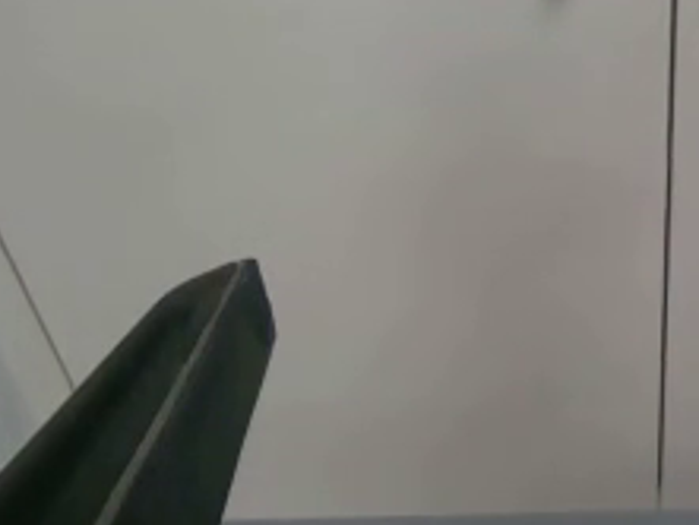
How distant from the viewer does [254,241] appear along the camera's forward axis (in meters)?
0.63

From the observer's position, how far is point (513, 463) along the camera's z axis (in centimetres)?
72.9

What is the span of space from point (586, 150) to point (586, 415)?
8.53 inches

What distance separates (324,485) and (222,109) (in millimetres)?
312

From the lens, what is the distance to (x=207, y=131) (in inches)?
22.98

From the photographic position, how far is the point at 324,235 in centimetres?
61.8

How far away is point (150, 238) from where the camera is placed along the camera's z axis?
2.085ft

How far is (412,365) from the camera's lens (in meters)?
0.68

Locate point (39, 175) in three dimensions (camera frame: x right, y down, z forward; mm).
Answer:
(-165, -47, 619)

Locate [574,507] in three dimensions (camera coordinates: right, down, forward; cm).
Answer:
(16.8, 18.5, 75.2)

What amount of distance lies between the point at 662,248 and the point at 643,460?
0.20 m

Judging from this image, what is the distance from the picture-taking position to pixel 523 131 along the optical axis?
1.816ft

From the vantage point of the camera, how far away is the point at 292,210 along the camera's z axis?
0.61m

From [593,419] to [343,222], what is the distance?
0.747 feet

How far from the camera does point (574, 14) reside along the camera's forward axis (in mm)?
507

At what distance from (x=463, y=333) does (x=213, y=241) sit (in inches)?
6.31

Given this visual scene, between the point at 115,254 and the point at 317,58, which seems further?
the point at 115,254

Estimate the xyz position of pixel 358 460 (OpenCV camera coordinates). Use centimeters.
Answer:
(0.8, 14.1, 74.3)

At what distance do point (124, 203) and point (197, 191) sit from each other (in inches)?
1.73
